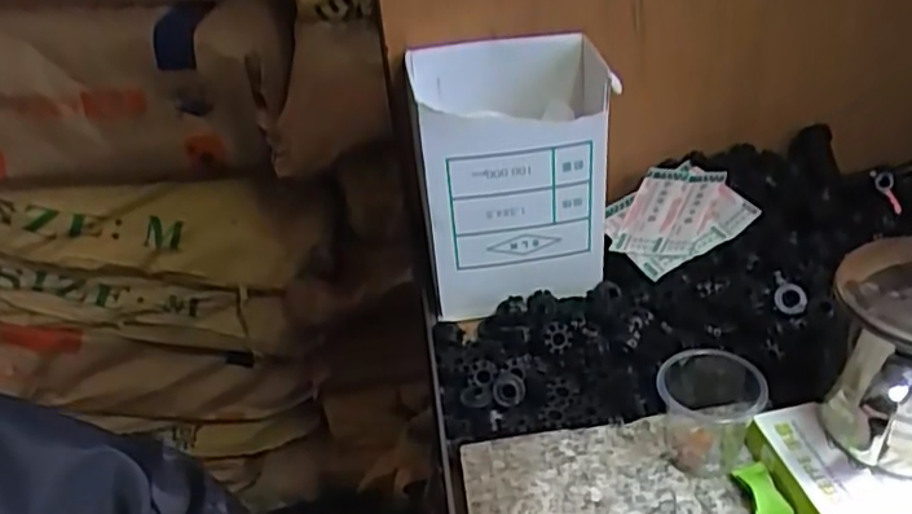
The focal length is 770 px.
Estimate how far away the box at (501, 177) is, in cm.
50.8
